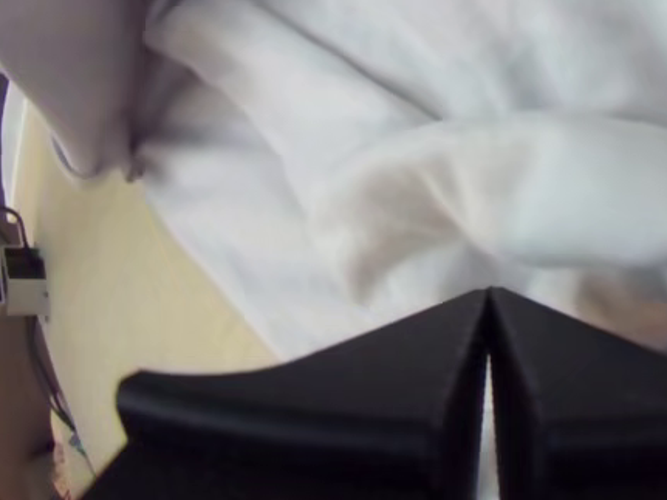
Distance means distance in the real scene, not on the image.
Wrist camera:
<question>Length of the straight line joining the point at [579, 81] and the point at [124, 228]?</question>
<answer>33 cm.</answer>
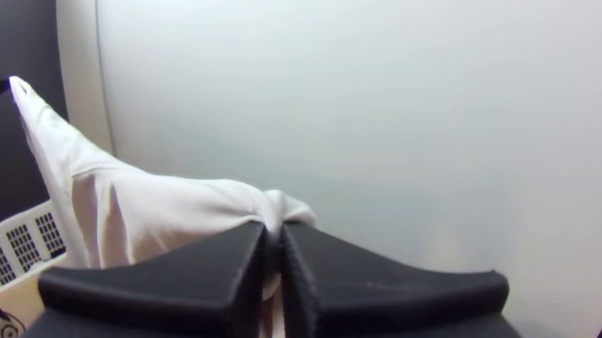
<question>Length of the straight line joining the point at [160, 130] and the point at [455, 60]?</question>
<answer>87 cm.</answer>
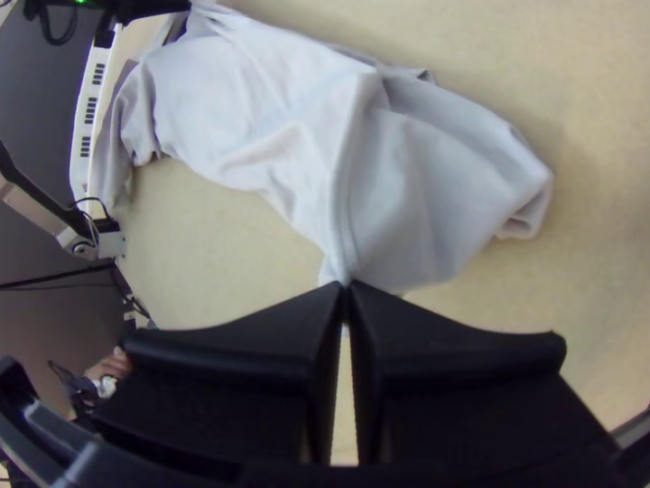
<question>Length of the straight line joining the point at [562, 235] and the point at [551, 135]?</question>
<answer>7 cm.</answer>
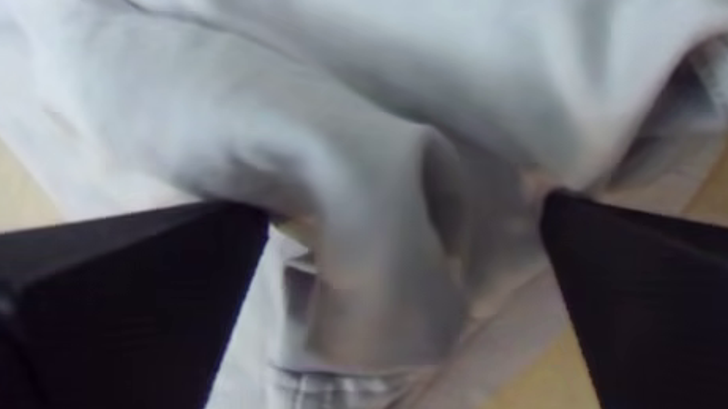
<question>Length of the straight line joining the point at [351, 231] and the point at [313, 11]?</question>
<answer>6 cm.</answer>
